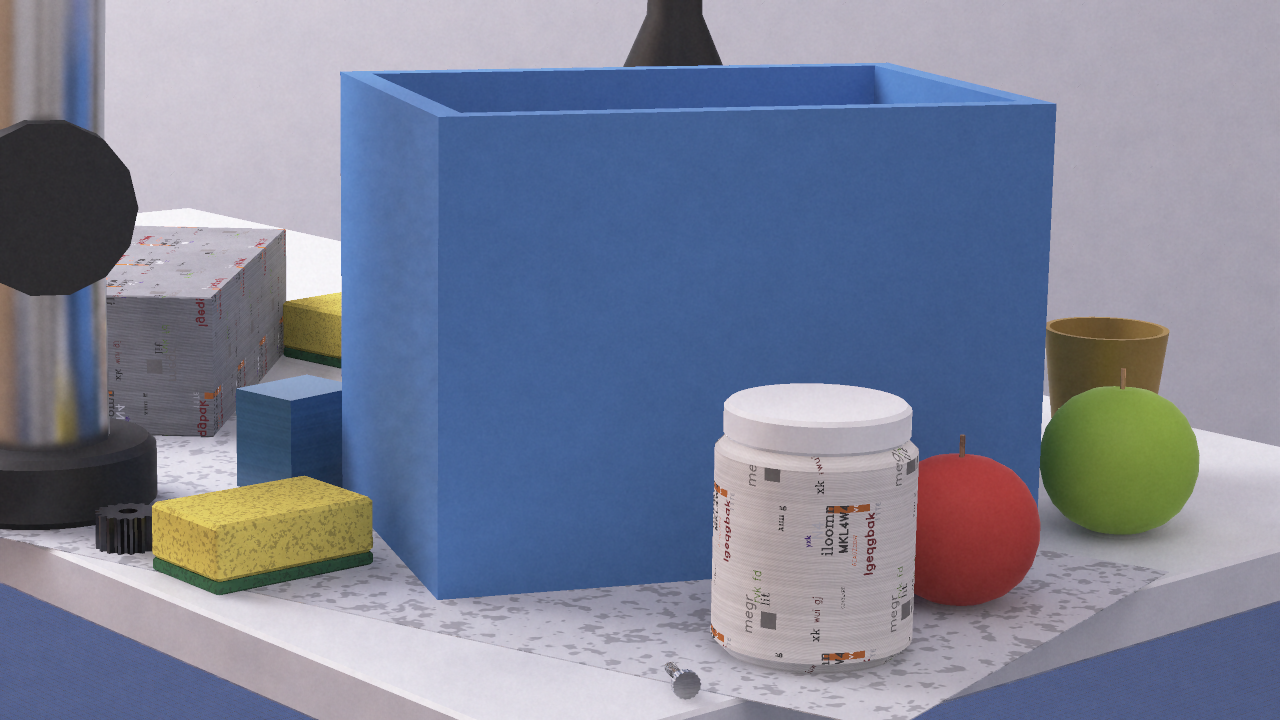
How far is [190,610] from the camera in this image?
4.125 feet

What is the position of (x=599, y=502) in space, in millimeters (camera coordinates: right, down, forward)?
(-19, 65, 1286)

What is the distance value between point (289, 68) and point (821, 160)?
2473mm

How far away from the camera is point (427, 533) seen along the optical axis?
1.282 meters

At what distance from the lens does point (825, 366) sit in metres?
1.308

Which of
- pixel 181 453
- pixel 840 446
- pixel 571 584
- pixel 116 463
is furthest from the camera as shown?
pixel 181 453

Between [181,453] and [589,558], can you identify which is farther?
[181,453]

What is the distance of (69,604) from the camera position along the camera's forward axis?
1.338 metres

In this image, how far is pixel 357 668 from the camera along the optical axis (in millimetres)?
1172

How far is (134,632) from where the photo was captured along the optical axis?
51.03 inches

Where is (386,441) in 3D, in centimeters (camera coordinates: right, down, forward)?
(-12.3, 3.9, 135.3)

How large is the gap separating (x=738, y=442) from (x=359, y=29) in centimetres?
259.2

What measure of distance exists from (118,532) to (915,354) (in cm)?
38.8

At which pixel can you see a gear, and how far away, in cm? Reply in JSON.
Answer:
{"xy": [124, 528], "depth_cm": 133.5}

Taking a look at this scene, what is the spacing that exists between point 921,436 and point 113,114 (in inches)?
97.99

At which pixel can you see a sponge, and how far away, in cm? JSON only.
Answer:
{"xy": [262, 534], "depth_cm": 128.1}

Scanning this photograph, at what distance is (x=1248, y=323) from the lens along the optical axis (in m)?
3.994

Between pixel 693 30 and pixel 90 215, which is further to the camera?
pixel 693 30

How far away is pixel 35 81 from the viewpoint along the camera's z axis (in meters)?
1.352
